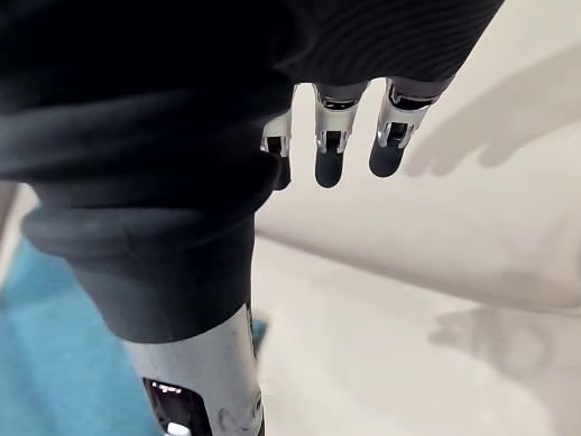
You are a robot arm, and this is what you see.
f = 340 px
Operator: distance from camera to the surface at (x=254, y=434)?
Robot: 8.3 centimetres.
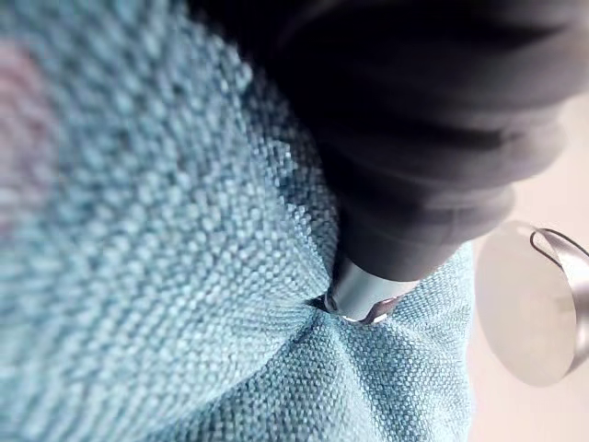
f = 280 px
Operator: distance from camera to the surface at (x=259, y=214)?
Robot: 6.3 centimetres.
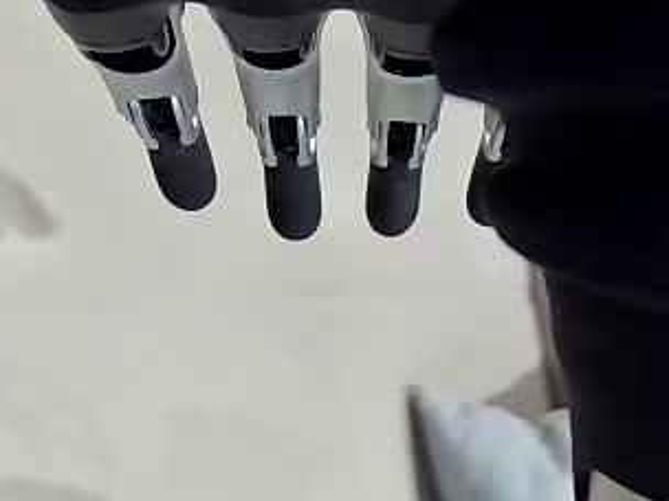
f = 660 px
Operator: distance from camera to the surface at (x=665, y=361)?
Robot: 5.7 centimetres.
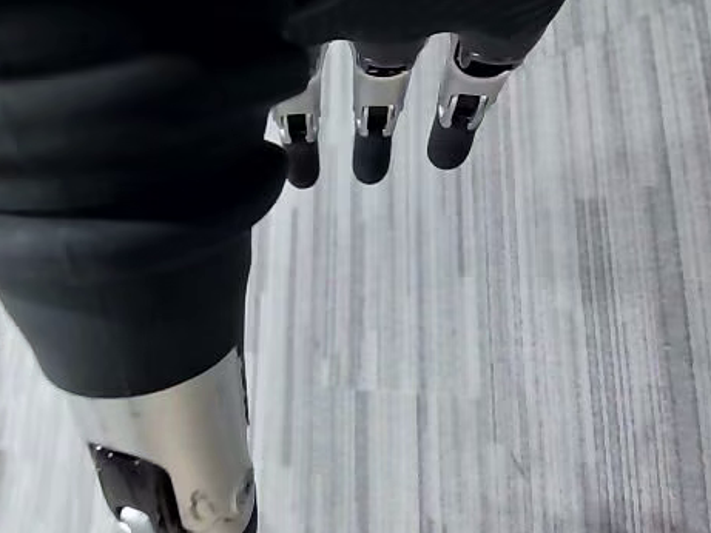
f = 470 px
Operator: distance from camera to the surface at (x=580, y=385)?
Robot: 56.3 centimetres.
